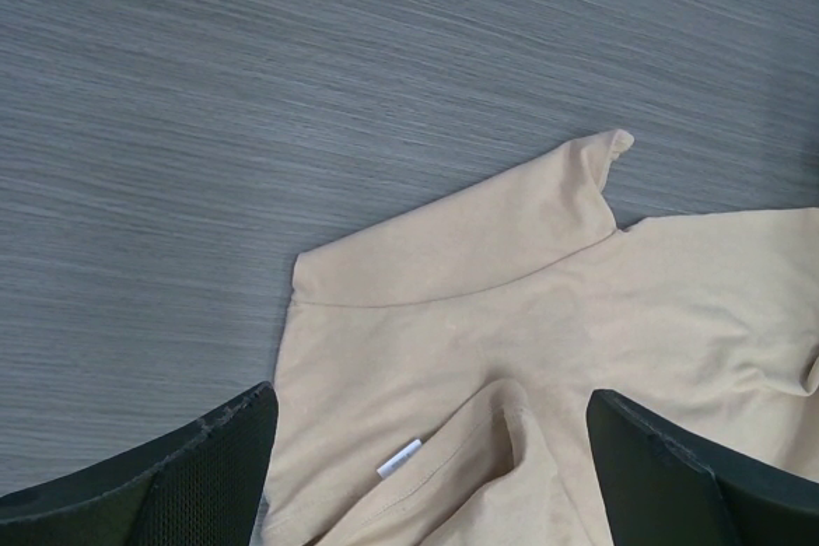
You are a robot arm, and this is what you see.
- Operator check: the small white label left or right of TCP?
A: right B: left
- B
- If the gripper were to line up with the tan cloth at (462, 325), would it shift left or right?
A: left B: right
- B
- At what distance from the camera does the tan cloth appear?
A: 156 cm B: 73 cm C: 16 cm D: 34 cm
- D
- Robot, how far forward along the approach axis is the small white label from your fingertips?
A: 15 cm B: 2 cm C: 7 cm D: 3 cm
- C
